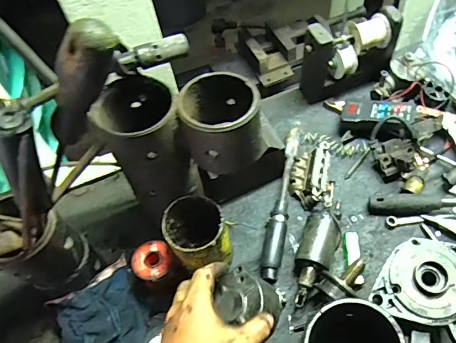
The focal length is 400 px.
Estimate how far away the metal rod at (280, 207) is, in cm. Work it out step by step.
Edges: (296, 126), (268, 282)
Physical span ≈ 24.0 cm
Span in the image = √((296 − 268)² + (282 − 126)²) = 158 px
Distance from the camera = focal length × physical span / span in the image = 400 × 24.0 / 158 = 60.8 cm
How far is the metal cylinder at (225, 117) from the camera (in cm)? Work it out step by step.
Edges: (220, 71), (220, 175)
Physical span ≈ 12.0 cm
Span in the image = 175 − 71 = 104 px
Distance from the camera = focal length × physical span / span in the image = 400 × 12.0 / 104 = 46.2 cm
